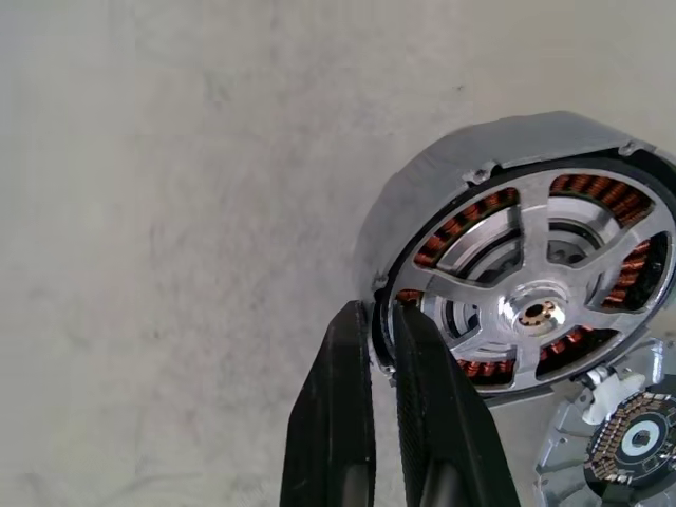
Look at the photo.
What distance separates the motor housing @ (x=496, y=157) from the camera?
9.3 centimeters
What distance separates the surface at (x=269, y=280) from the camera?
20.1 centimeters
What distance separates the spoked rotor @ (x=532, y=305) from the camera?
10.6 centimeters
What distance separates the surface at (x=571, y=335) from the camera?
11.8 centimeters
What distance separates the surface at (x=335, y=439) from the camera?
6.2 centimeters
What distance separates the surface at (x=380, y=361) from the camera?
10.7 centimeters
What is the true 3D distance from the motor housing @ (x=496, y=157) to the surface at (x=371, y=139)?
12.9 centimeters
